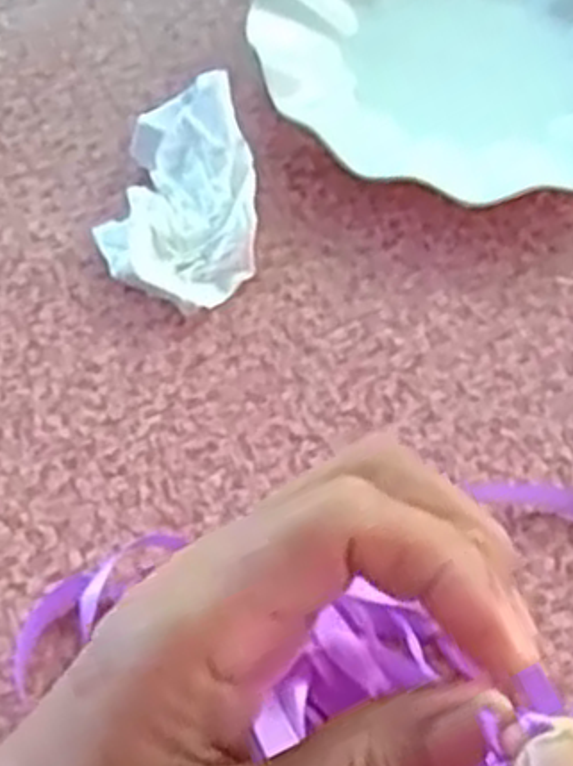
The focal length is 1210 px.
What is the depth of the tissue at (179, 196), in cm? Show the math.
Edges: (203, 74), (203, 310)
Real size ≈ 9.5 cm
Size in the image = 310 − 74 = 236 px
Depth = focal length × real size / size in the image = 1210 × 9.5 / 236 = 48.7 cm
